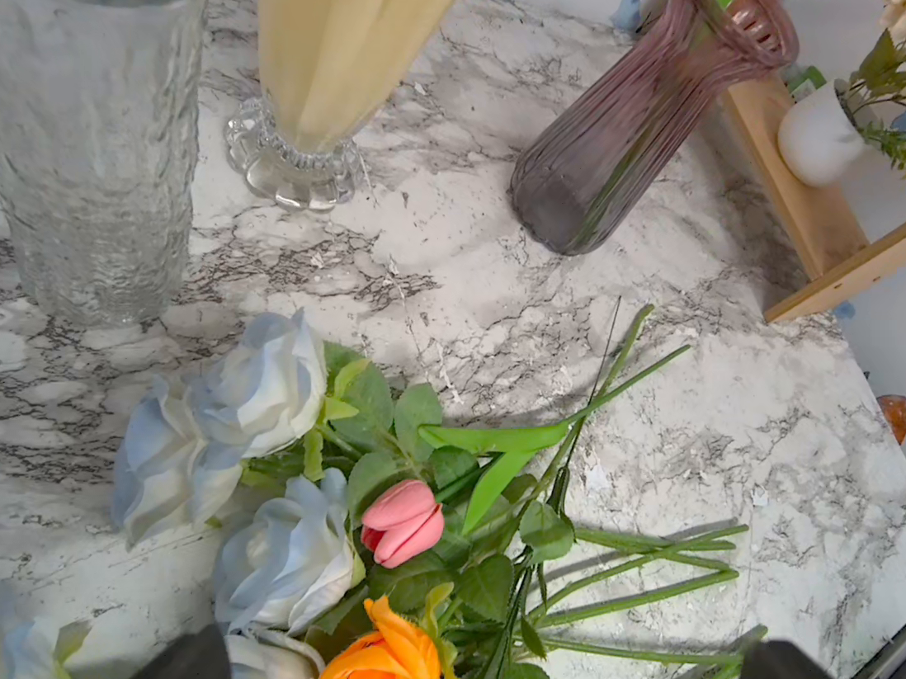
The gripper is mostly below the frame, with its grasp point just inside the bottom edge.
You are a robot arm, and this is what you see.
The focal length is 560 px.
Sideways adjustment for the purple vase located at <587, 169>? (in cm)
8cm to the right.
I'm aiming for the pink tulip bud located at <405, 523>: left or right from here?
Left.
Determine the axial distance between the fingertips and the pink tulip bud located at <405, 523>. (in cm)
14cm.
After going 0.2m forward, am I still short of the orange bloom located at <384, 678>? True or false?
False.
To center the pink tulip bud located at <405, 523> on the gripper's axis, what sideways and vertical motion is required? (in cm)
4cm to the left; 10cm down.
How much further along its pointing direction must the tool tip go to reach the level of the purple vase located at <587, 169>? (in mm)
358mm.
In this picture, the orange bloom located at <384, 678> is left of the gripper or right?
Left.
